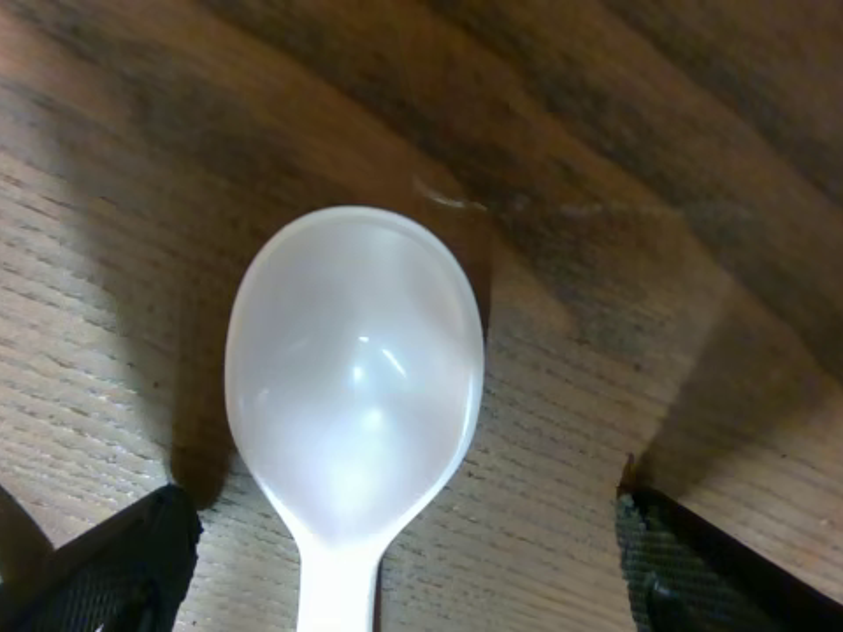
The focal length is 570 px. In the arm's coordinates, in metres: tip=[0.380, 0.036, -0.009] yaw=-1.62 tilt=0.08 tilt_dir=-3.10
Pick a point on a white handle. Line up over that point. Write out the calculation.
White handle: at (336, 576)
Spot straight below the gripper: (395, 518)
Error right in the image ≈ -0.011 m
Error up in the image ≈ -0.009 m
Image right, in the arm's axes = (cos(yaw), sin(yaw)) = (cos(-1.62), sin(-1.62)) = (-0.049, -0.999)
Image up, in the arm's axes = (-sin(yaw), cos(yaw)) = (0.999, -0.049)
Move = error right · image right + error up · image up = -0.011 · (-0.049, -0.999) + (-0.009) · (0.999, -0.049) = (-0.008, 0.011) m
New position = tip + move = (0.380, 0.036) + (-0.008, 0.011) = (0.372, 0.047) m
Length of the move = √((-0.008)² + 0.011²) = 0.014 m
Lined up before the move (within 0.02 m)? 0.014 < 0.02, so yes
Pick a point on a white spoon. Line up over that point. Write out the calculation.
White spoon: at (355, 330)
Spot straight below the gripper: (395, 518)
Error right in the image ≈ -0.006 m
Error up in the image ≈ 0.038 m
Image right, in the arm's axes = (cos(yaw), sin(yaw)) = (cos(-1.62), sin(-1.62)) = (-0.049, -0.999)
Image up, in the arm's axes = (-sin(yaw), cos(yaw)) = (0.999, -0.049)
Move = error right · image right + error up · image up = -0.006 · (-0.049, -0.999) + 0.038 · (0.999, -0.049) = (0.038, 0.004) m
New position = tip + move = (0.380, 0.036) + (0.038, 0.004) = (0.418, 0.040) m
Length of the move = √(0.038² + 0.004²) = 0.038 m
Lined up before the move (within 0.02 m)? 0.038 ≥ 0.02, so no
